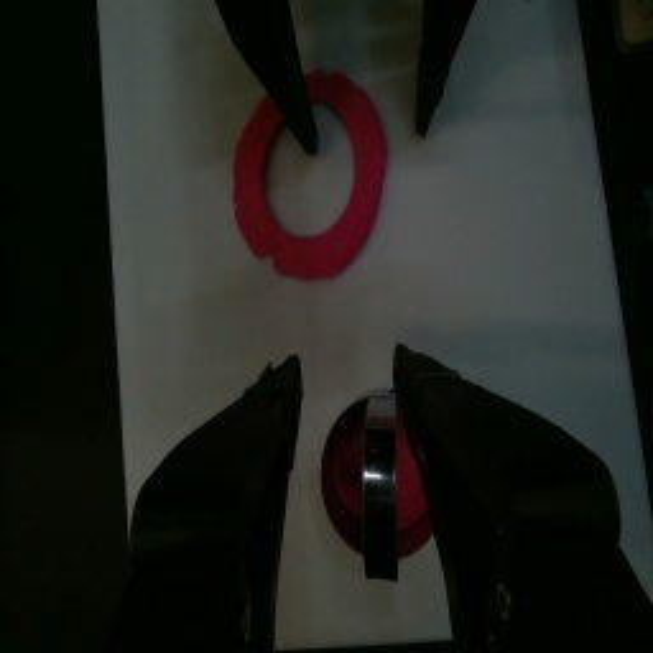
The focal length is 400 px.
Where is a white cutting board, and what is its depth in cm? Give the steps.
Position in the image: (488, 256)
Opposite edges: (117, 329), (616, 300)
Apparent size = √((616 − 117)² + (329 − 300)²) = 500 px
Real size ≈ 25.7 cm
Distance from the camera = focal length × real size ÷ apparent size = 400 × 25.7 ÷ 500 = 20.6 cm
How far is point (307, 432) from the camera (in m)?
0.203
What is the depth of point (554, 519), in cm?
7.0
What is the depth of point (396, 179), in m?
0.204
